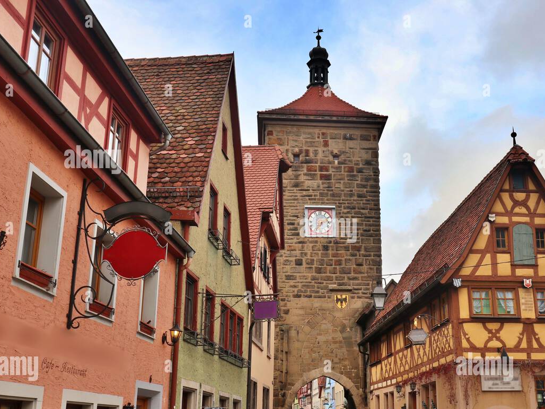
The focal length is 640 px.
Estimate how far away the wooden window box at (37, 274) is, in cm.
621.5
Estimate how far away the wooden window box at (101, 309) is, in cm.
782.4
